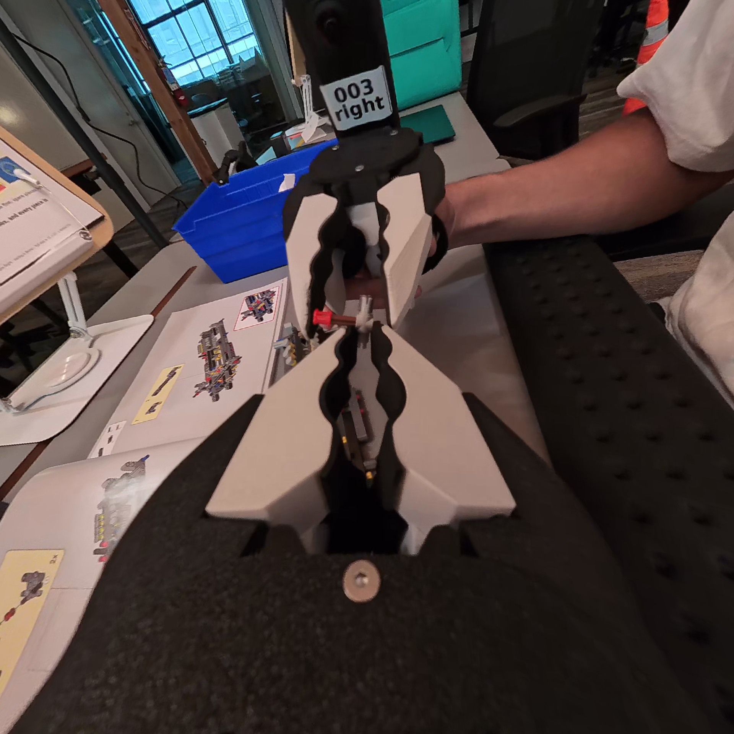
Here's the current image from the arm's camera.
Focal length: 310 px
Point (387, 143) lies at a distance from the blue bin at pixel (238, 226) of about 12 inches.
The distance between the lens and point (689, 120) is 9 inches.
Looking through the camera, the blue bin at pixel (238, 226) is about 17 inches away.
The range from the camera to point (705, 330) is 9 inches.
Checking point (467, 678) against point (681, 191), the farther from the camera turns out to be point (681, 191).
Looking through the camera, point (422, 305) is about 13 inches away.
